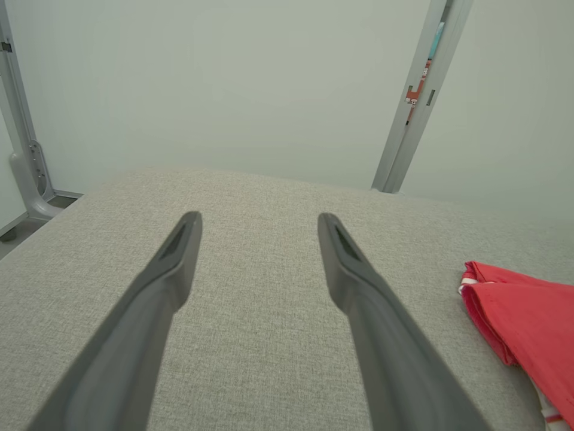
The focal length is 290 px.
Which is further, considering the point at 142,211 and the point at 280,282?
the point at 142,211

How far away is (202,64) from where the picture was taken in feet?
2.136

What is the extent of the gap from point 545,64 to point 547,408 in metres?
0.725

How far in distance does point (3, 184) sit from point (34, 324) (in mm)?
690

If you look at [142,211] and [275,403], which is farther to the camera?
[142,211]

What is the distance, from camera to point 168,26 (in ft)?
2.001

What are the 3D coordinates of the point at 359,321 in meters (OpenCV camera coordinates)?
(0.018, 0.026, 0.074)

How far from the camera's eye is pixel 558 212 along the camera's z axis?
0.816 metres

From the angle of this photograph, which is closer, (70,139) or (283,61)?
(283,61)

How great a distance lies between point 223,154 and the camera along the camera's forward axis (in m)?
0.763

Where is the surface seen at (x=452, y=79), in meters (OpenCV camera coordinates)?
(0.362, -0.297, 0.663)

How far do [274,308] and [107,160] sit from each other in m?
0.779

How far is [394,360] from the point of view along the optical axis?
0.207 feet

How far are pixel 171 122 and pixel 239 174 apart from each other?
38.8cm

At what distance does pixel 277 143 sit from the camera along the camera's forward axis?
74.5 cm

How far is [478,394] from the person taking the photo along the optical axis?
0.216 meters

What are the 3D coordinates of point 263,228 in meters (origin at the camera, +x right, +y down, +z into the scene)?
(-0.027, 0.014, 0.336)

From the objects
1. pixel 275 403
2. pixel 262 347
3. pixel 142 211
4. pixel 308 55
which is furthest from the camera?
pixel 308 55

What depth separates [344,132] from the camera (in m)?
0.727

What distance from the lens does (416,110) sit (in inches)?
27.51

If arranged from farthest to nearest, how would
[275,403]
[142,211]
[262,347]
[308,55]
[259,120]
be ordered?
[259,120]
[308,55]
[142,211]
[262,347]
[275,403]

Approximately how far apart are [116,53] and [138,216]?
0.555m

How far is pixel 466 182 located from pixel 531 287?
1.920ft
